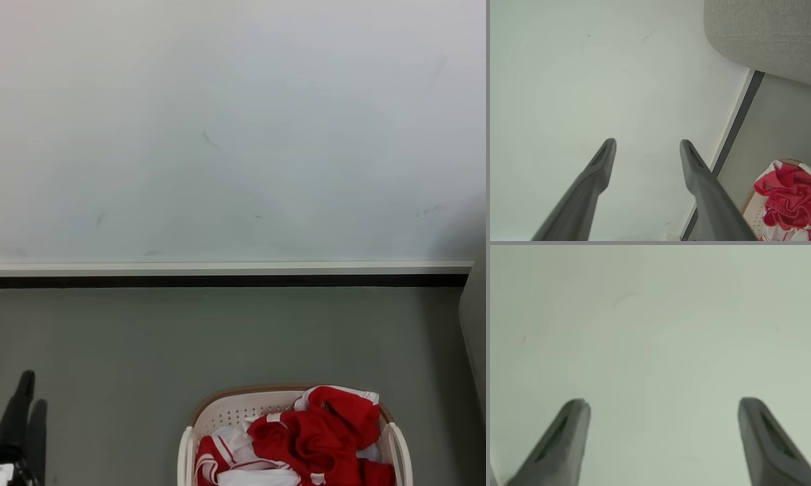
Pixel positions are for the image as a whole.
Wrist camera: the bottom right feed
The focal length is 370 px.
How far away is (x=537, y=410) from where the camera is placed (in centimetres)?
71.4

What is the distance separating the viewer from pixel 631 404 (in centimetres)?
68.2

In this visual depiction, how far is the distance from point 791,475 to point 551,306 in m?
0.582

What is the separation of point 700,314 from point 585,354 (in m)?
0.209

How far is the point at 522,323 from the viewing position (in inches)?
24.87

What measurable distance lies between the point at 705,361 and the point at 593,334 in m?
0.193

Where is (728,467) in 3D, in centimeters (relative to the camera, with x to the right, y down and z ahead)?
(15.5, 20.3, 72.2)

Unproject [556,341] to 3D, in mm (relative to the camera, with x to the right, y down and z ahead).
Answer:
(-162, -41, 641)

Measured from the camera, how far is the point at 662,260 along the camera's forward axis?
558 millimetres

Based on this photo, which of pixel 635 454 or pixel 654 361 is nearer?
pixel 654 361

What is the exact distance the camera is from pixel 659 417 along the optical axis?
68.7cm

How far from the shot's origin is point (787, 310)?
57.0 cm

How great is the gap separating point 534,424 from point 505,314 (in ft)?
0.749

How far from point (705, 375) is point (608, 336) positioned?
0.178m

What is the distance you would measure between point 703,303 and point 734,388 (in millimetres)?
163

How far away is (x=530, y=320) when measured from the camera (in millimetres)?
627

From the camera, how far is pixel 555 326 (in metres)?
0.629

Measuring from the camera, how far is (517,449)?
766 millimetres

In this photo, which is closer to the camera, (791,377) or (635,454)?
(791,377)

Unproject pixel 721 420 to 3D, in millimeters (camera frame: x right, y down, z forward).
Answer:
(131, 101, 674)

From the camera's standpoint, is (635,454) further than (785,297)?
Yes
